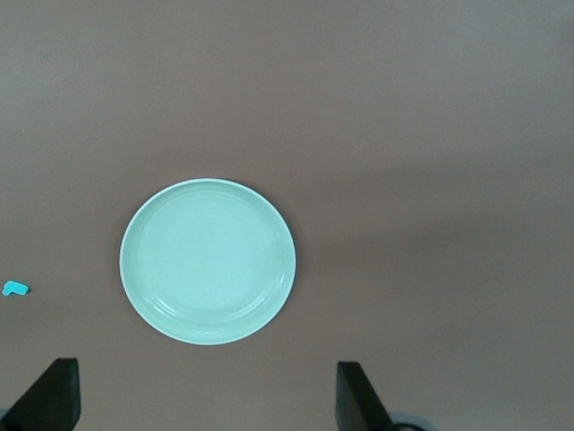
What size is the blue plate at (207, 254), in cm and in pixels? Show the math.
True span ≈ 19.7 cm
Edges: (120, 261), (295, 261)
Span in the image = 295 - 120 = 175 px
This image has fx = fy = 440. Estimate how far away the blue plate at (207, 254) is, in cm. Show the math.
Depth = focal length * true span / span in the image = 440 * 19.7 / 175 = 49.5 cm
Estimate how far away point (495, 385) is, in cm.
57.0
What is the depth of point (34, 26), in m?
0.455
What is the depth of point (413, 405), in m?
0.575
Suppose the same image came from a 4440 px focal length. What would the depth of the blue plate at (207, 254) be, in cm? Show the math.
Depth = focal length * true span / span in the image = 4440 * 19.7 / 175 = 499.8 cm
